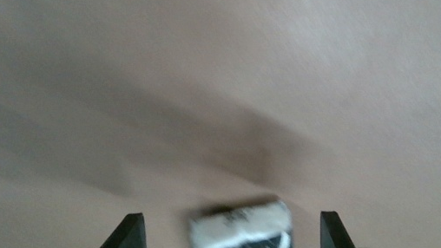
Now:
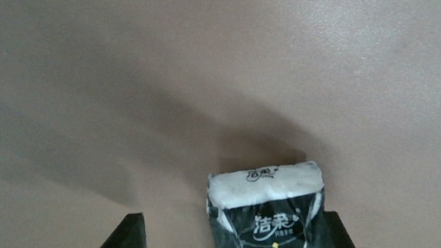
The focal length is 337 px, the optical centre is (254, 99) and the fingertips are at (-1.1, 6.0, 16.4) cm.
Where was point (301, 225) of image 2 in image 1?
out of view
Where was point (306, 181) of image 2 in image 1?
[275, 222]
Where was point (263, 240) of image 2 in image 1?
out of view
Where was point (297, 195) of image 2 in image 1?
[267, 236]
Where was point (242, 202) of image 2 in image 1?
[220, 246]
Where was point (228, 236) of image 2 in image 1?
out of view
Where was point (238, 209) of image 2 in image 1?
out of view
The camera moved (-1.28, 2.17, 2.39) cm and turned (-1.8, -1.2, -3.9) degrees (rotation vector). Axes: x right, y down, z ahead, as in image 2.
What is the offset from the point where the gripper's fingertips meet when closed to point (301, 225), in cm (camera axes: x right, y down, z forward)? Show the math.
In image 1: out of view, so can't triangulate
Depth by eye ≈ 14.6 cm
Right of the camera = (x − centre x) × depth ÷ focal length = (301 − 254) × 14.6 ÷ 337 = 2.0 cm
Down from the camera = (y − centre y) × depth ÷ focal length = (225 − 99) × 14.6 ÷ 337 = 5.5 cm
Offset = (right, down, depth) − fingertips = (2.0, 5.5, 14.6) − (-1.1, 6.0, 16.4) = (3.1, -0.5, -1.8) cm
Would the fingertips close on that exact spot? maybe
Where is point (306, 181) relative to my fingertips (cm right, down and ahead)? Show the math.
In image 1: (275, 222)
Lens distortion: small
With the camera's turn undone = (275, 222) rotated by (1.8, 1.2, 3.9) degrees = (274, 212)
Disparity in x = 274 − 306 = -32 px
Pixels from centre = 274 − 254 = 20 px
Depth = (focal length × move right − pixels from centre × move ahead) ÷ disparity = (337 × (-1.28) − 20 × 2.39) ÷ (-32) = (-431.36 − 47.8) ÷ (-32) = -479.16 ÷ (-32) = 15.0 cm
Right of the camera = (x − centre x) × depth ÷ focal length = (306 − 254) × 15.0 ÷ 337 = 2.3 cm
Down from the camera = (y − centre y) × depth ÷ focal length = (181 − 99) × 15.0 ÷ 337 = 3.6 cm
Offset = (right, down, depth) − fingertips = (2.3, 3.6, 15.0) − (-1.1, 6.0, 16.4) = (3.4, -2.4, -1.4) cm
Would the fingertips close on that exact spot? no
